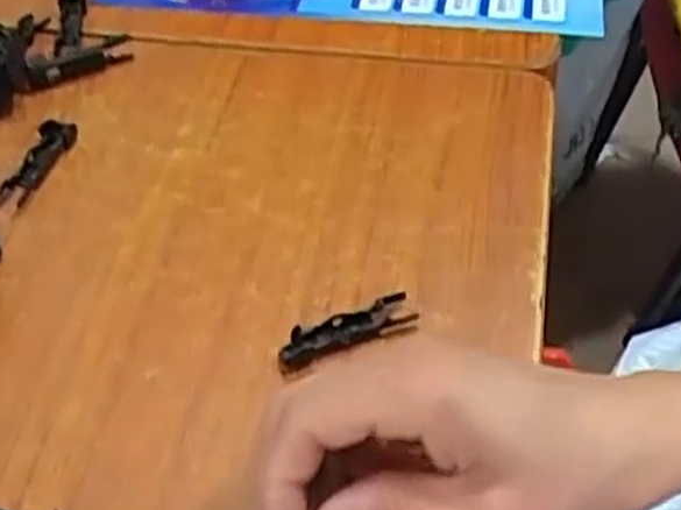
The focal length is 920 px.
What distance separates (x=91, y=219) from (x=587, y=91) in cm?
74.1

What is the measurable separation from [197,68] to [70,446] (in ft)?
0.752

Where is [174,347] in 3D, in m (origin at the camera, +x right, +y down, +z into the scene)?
(-0.064, 0.036, 0.355)

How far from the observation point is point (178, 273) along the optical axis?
38.3 centimetres

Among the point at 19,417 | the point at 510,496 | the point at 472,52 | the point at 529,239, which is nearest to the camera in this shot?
the point at 510,496

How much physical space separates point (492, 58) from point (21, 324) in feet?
0.848

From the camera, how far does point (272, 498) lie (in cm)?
26.2

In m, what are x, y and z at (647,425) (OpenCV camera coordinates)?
(0.087, 0.048, 0.262)

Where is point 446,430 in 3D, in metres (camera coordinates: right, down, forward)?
(0.029, 0.048, 0.251)

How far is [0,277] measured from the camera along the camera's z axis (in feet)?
1.260

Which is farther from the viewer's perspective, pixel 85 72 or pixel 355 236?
pixel 85 72

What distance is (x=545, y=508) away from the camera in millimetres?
252

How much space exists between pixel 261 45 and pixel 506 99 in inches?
5.29

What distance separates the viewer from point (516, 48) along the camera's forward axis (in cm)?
47.6

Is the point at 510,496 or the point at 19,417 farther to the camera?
the point at 19,417

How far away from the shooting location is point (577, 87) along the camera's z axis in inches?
39.73

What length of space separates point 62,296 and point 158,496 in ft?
0.348

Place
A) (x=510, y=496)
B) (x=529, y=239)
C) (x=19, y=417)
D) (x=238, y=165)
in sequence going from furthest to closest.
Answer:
1. (x=238, y=165)
2. (x=529, y=239)
3. (x=19, y=417)
4. (x=510, y=496)

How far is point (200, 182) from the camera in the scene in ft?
1.385

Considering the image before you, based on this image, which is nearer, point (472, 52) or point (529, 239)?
point (529, 239)

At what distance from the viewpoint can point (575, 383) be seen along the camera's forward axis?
0.871ft

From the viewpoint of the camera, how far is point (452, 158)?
1.384 ft

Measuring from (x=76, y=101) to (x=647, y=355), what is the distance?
644mm
